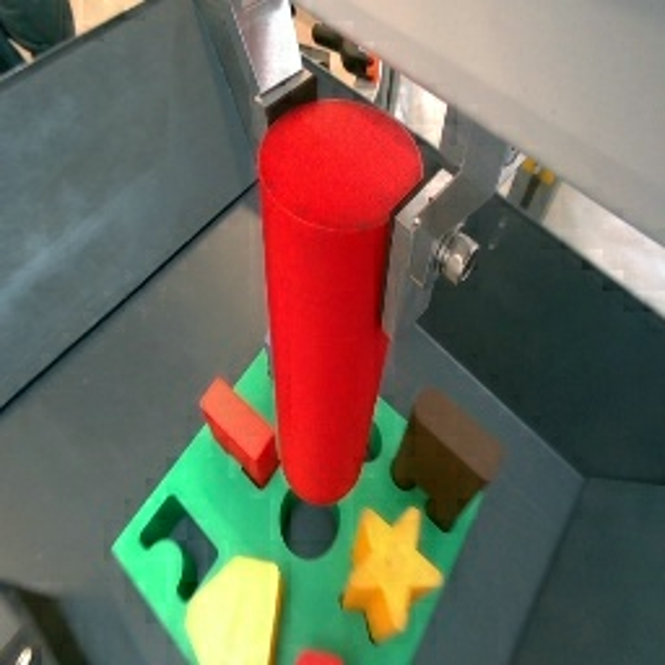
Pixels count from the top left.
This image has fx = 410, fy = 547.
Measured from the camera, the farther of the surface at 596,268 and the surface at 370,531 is the surface at 596,268.
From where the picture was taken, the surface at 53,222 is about 45.3 centimeters away.
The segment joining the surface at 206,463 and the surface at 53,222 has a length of 28.4 centimeters.
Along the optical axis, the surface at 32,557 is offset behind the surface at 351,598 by 10.5 centimeters.
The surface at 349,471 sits 21.4 centimeters from the camera.
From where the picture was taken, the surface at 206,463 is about 36.7 centimeters away.
